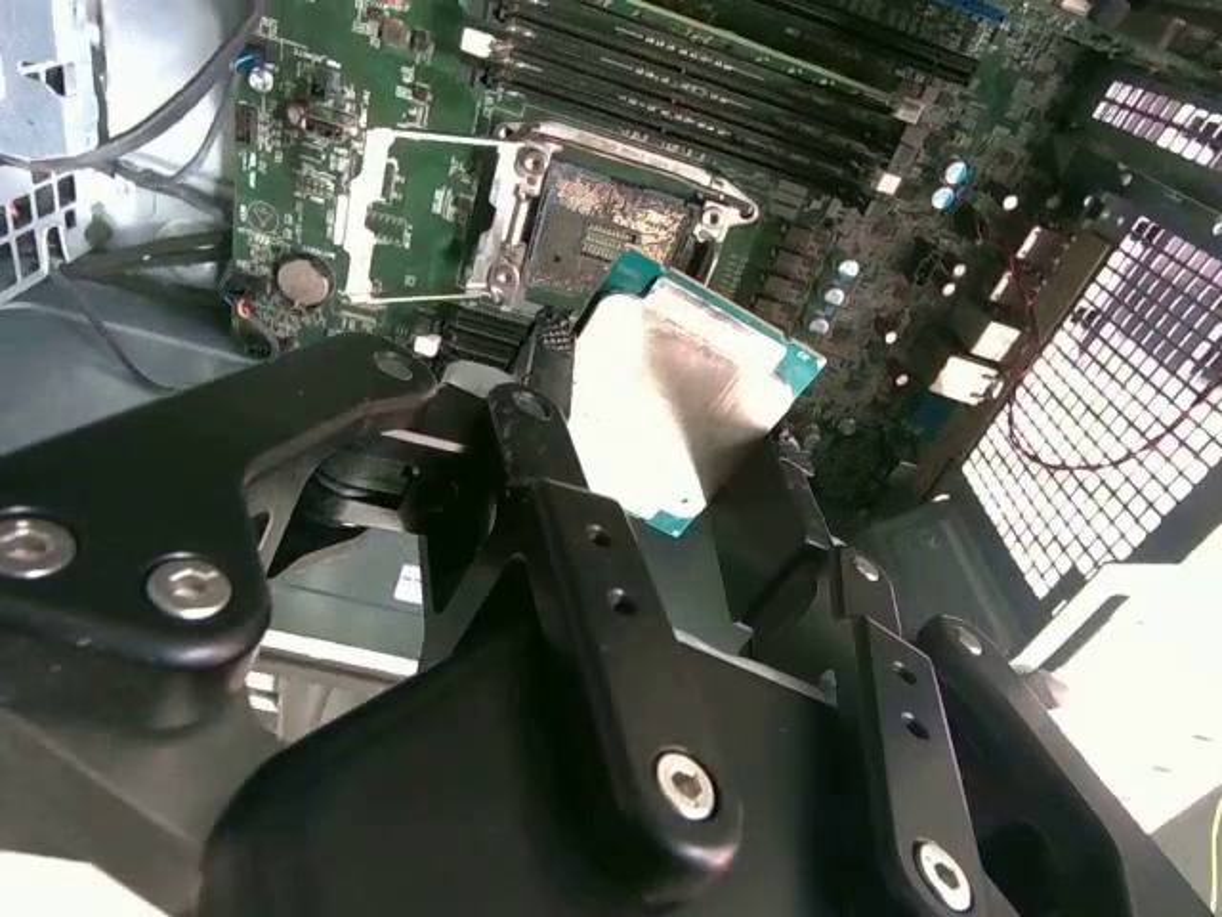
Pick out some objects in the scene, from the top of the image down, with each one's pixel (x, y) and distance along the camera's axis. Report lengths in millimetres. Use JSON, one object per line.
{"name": "black cable", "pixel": [216, 67], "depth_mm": 233}
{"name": "black memory slot", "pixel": [747, 86], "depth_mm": 262}
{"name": "black memory slot", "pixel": [760, 121], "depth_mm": 269}
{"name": "black memory slot", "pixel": [682, 138], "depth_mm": 273}
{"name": "green computer motherboard", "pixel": [432, 176], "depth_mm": 285}
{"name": "black cable", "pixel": [205, 247], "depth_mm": 311}

